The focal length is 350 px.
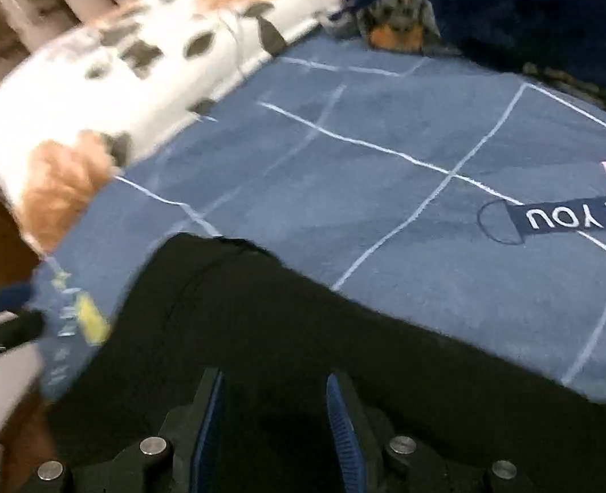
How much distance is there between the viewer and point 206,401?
9.0 centimetres

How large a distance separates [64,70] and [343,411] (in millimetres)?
587

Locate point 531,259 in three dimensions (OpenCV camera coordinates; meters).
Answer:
(0.124, 0.003, 0.159)

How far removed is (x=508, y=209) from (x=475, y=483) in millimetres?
163

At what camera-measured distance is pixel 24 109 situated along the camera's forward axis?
379 mm

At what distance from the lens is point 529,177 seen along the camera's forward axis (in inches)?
7.38

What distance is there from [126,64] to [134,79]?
4.1 centimetres

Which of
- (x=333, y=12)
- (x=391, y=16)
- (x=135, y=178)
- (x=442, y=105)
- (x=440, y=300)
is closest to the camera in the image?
(x=440, y=300)

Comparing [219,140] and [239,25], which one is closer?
[219,140]

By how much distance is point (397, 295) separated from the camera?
17.6cm

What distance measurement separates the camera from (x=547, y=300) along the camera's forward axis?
0.472ft

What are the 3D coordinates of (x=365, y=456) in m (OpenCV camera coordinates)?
(0.016, 0.049, 0.071)

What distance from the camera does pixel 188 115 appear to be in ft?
1.315

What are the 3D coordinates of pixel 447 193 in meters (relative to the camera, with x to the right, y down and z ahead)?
(0.090, -0.035, 0.203)

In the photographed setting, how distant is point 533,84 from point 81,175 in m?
0.484

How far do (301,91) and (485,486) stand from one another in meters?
0.356

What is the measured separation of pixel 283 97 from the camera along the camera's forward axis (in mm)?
344

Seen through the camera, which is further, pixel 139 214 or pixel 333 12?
pixel 333 12

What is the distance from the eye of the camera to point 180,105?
0.390 m

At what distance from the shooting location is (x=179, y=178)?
0.309 m

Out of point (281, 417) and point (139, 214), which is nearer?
point (281, 417)

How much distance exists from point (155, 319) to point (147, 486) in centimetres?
13.1

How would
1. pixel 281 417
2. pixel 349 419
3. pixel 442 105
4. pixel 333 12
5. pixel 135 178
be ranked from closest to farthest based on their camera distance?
1. pixel 349 419
2. pixel 281 417
3. pixel 442 105
4. pixel 135 178
5. pixel 333 12
